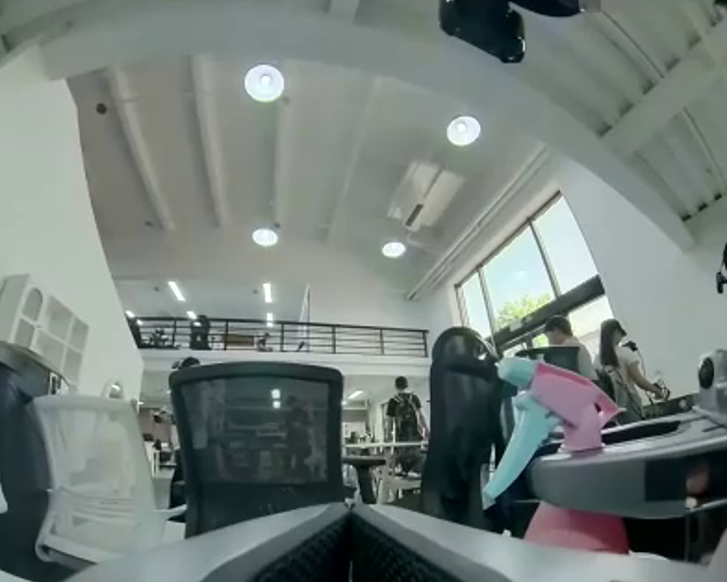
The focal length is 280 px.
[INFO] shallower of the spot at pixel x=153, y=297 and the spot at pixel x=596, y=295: spot at pixel x=596, y=295
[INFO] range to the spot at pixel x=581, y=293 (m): 3.62
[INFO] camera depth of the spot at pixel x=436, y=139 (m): 4.62
